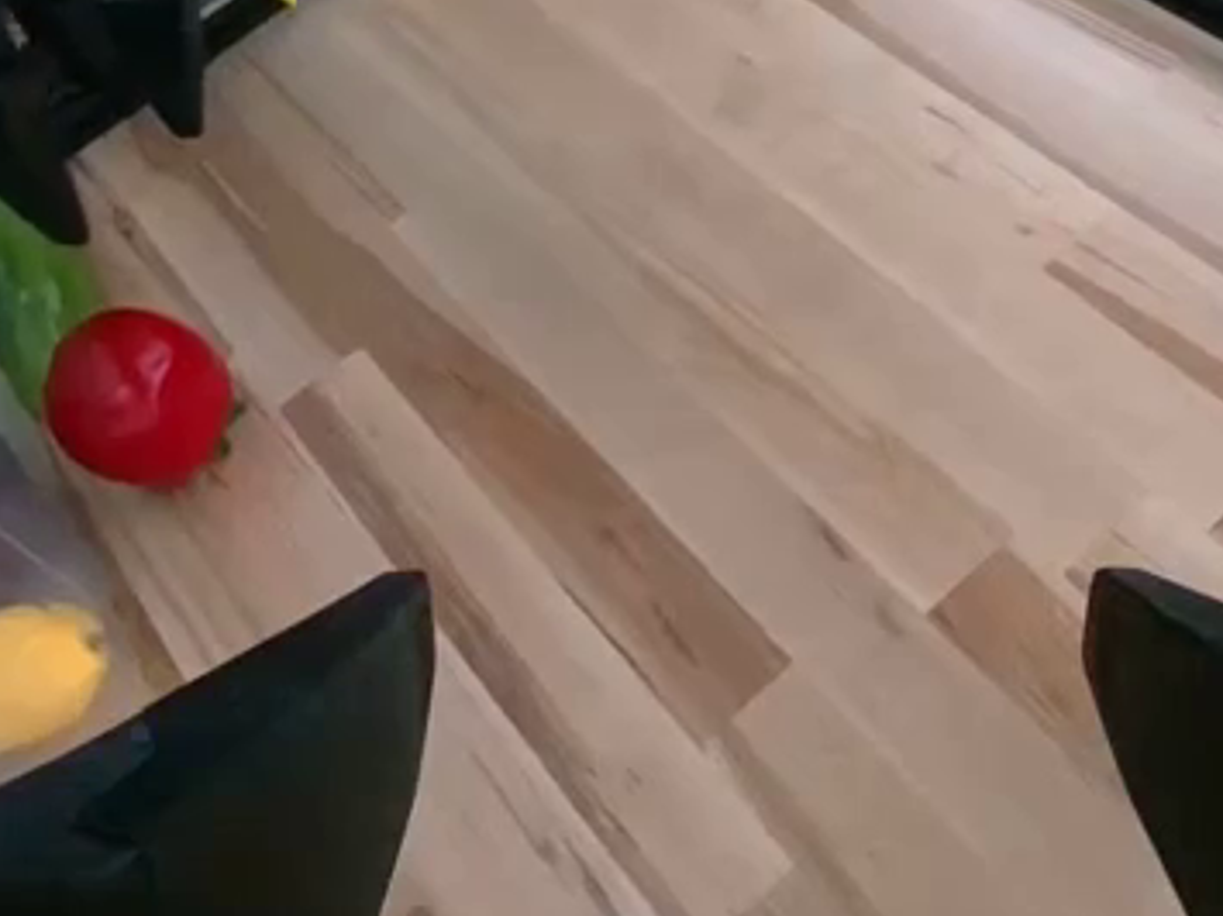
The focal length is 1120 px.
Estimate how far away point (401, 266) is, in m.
0.501
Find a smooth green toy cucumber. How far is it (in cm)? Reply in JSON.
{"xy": [29, 280], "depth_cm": 48.7}
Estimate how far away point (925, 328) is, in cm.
43.9
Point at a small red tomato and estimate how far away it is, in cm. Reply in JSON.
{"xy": [139, 390], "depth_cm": 42.9}
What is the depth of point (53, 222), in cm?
36.0
